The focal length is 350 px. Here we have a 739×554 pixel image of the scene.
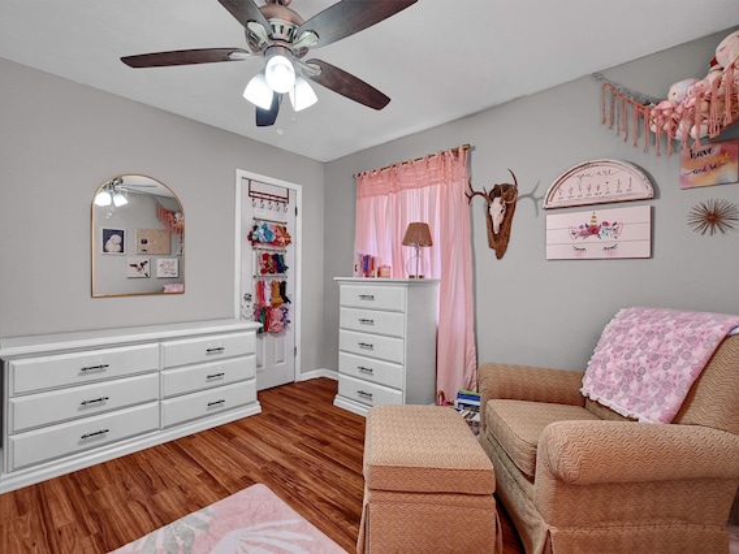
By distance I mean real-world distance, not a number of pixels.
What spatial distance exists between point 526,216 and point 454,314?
0.97 meters

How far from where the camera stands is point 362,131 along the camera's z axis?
133 inches

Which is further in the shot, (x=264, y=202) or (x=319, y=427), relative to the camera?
(x=264, y=202)

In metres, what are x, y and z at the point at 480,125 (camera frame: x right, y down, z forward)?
(0.91, -1.25, 2.94)

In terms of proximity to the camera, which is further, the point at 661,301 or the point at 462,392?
the point at 462,392

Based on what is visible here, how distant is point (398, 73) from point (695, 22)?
5.29ft

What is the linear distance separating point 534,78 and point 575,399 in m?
2.13

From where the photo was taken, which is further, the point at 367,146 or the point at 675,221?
the point at 367,146

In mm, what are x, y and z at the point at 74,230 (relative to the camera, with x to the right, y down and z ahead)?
(-2133, -333, 2511)

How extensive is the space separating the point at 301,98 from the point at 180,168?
169cm

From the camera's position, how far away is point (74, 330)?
2521mm

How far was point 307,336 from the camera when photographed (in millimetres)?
4124

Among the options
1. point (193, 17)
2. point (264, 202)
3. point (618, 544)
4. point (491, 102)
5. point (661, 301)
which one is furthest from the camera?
point (264, 202)

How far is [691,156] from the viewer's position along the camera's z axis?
208cm

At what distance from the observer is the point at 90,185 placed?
258 centimetres

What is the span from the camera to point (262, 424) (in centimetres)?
287

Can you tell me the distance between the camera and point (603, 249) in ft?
7.80

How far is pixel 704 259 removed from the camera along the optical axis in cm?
206

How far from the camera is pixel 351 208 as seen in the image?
13.0 feet

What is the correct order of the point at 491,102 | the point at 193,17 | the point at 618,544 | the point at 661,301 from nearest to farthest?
the point at 618,544, the point at 193,17, the point at 661,301, the point at 491,102

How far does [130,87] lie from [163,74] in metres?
0.38

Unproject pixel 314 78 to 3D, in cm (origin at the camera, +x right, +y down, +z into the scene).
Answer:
(-30, -105, 187)

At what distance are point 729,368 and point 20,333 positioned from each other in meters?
3.90
